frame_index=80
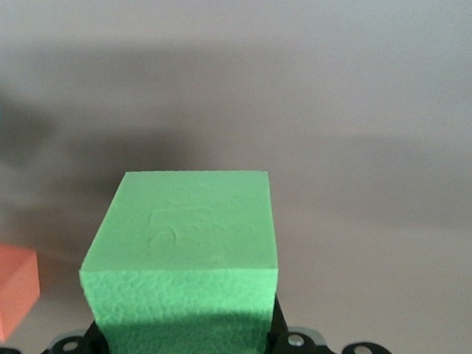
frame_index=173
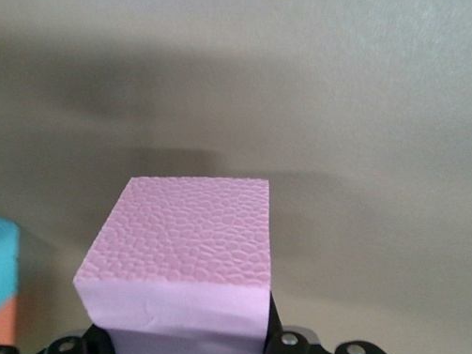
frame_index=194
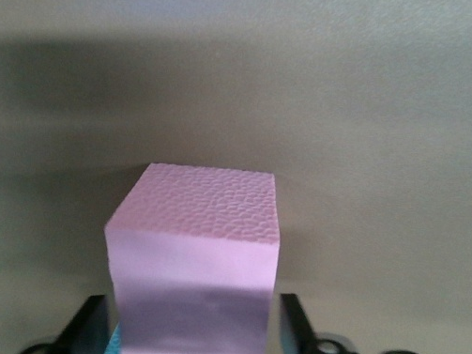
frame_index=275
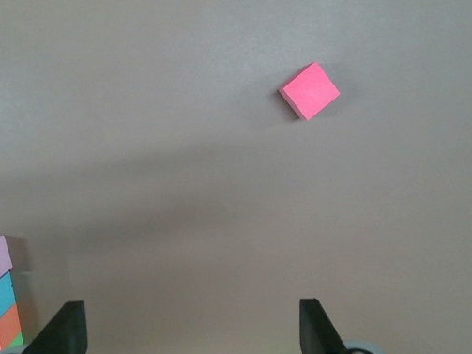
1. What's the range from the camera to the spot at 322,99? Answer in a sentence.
The distance from the camera to the spot at 322,99 is 20.4 inches.
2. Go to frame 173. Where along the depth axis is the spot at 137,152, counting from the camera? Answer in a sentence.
The z-distance from the camera to the spot at 137,152 is 8.6 inches.
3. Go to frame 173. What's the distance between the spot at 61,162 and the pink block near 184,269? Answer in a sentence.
In the real scene, the spot at 61,162 and the pink block near 184,269 are separated by 6.2 inches, point to point.
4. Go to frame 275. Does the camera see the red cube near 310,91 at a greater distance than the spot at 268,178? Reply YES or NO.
NO.
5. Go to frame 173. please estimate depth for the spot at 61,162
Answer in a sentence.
The camera sees the spot at 61,162 at a depth of 8.8 inches.
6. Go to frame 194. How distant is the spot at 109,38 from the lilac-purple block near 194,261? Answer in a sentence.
The lilac-purple block near 194,261 and the spot at 109,38 sit about 4.0 inches from each other.
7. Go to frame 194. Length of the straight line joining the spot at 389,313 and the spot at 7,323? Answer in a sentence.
From the spot at 389,313 to the spot at 7,323 it is 9.0 inches.
